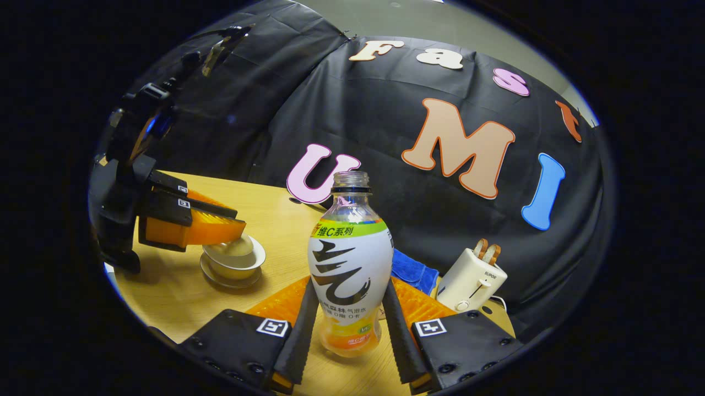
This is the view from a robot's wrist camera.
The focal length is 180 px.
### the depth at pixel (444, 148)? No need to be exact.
about 542 mm

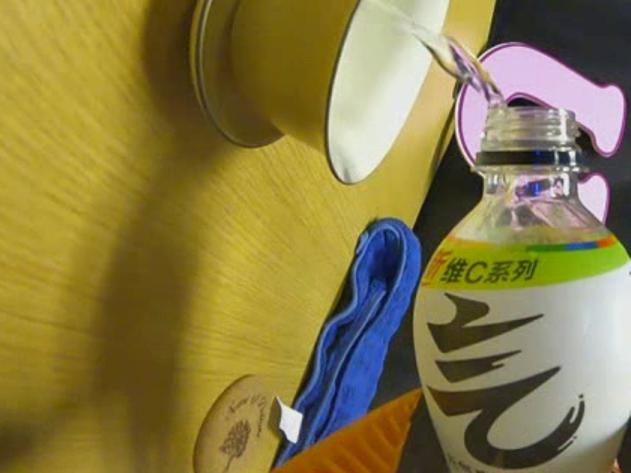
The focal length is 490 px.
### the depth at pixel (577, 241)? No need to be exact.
about 90 mm

